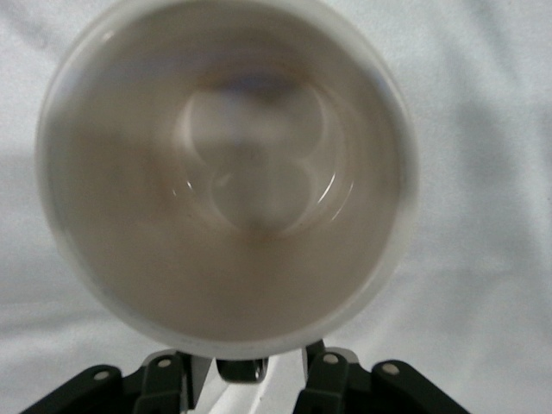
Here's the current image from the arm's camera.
Need depth of the black handle @ (240, 372) from the camera.
1) 12.9 cm
2) 8.9 cm
3) 18.8 cm
Answer:
1
which one closer to camera, the point at (115, 248) or the mug @ (234, 172)?
1) the mug @ (234, 172)
2) the point at (115, 248)
Answer:
2
How much distance separates the camera from the point at (176, 133)?
1) 3.3 cm
2) 15.2 cm
3) 7.1 cm
Answer:
2
How far away from the viewer does the point at (206, 152) sit?
1) 15.8 cm
2) 65.2 cm
3) 40.7 cm
4) 25.4 cm
Answer:
1
Could you check which is nearer to the camera, the point at (392, 21) or the point at (65, 386)?
1) the point at (65, 386)
2) the point at (392, 21)
Answer:
1
